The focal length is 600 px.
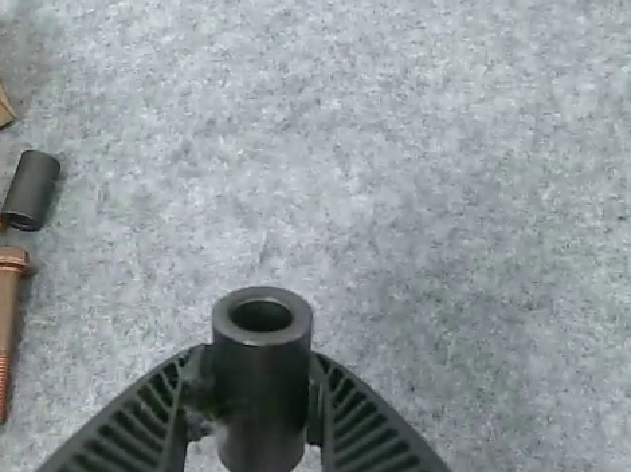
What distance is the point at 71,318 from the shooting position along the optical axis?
10.05 inches

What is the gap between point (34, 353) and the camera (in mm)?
249

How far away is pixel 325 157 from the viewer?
0.282 m

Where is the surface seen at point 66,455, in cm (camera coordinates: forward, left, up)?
(8.8, 3.7, -3.3)

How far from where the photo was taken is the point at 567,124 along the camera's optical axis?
0.279m

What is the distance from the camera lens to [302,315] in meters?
0.110

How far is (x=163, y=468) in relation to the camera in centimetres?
9.0

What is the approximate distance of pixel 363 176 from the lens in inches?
10.86

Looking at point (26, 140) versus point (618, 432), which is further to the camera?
point (26, 140)

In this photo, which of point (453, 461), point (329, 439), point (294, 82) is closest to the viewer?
point (329, 439)

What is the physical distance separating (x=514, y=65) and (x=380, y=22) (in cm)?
7.1

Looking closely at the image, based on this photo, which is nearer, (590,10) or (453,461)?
(453,461)

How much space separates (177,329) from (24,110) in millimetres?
154

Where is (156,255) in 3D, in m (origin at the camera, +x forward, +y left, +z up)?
(0.266, 0.071, -0.009)

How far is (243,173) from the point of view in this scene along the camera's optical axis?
283mm

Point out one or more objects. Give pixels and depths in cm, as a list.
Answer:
- bolts (0, 334): 24.4 cm
- upright black sleeve (261, 349): 10.2 cm

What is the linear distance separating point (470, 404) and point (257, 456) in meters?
0.131
